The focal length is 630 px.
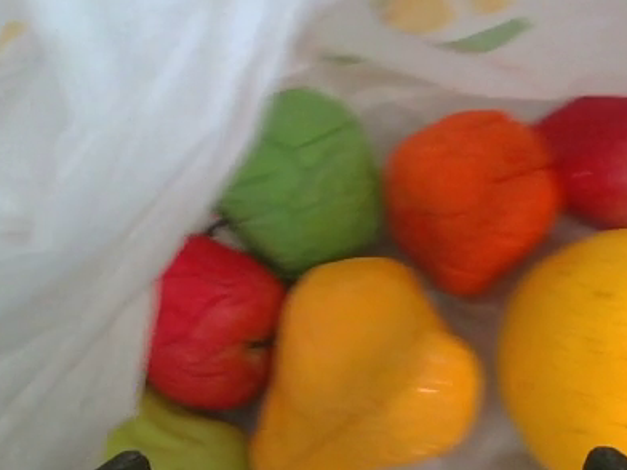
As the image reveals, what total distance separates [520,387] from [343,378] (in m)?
0.051

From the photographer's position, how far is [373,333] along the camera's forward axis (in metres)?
0.178

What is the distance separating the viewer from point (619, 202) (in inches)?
7.76

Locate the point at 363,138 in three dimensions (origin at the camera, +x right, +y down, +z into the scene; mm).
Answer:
(18, -34, 224)

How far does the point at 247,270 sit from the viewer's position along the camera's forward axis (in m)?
0.216

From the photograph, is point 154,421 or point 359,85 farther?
point 359,85

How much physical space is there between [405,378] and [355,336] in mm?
19

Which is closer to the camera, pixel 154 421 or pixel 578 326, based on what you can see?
pixel 578 326

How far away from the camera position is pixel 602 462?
82 millimetres

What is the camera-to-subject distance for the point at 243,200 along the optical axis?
21.1cm

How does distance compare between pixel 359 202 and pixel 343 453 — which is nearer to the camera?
pixel 343 453

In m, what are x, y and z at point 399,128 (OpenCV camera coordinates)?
(0.038, -0.047, 0.279)

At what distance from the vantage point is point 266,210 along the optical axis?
210mm

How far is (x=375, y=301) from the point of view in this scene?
7.17 inches

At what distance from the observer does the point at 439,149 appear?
20.5cm

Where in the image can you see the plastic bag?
(45, 125)

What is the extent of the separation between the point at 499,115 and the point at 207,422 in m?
0.147
